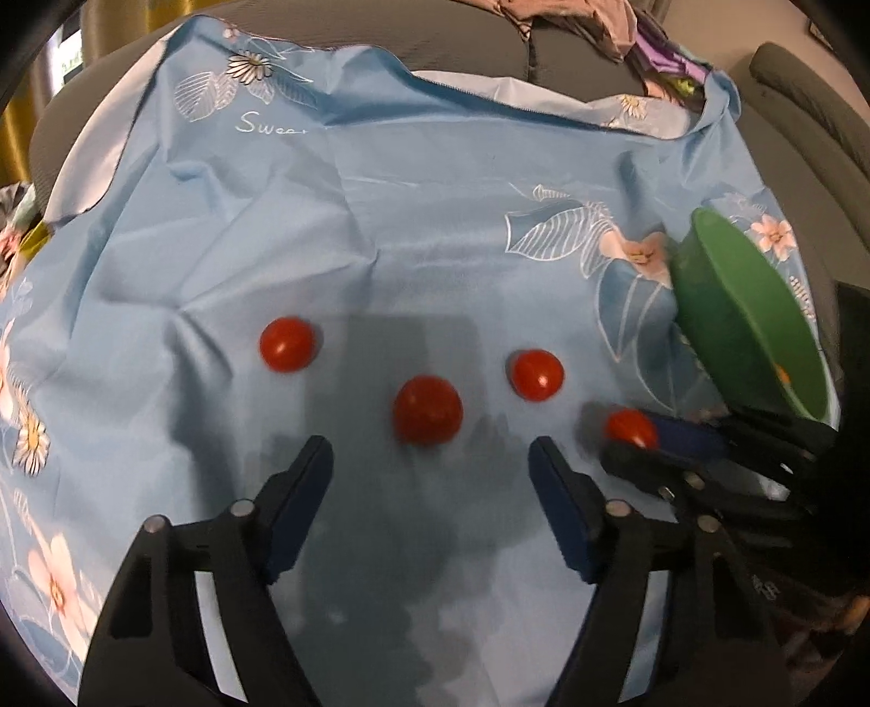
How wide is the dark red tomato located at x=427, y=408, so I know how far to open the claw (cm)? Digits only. 3.0
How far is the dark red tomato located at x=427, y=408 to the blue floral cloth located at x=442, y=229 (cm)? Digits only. 10.5
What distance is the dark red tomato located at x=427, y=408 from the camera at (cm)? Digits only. 13.5
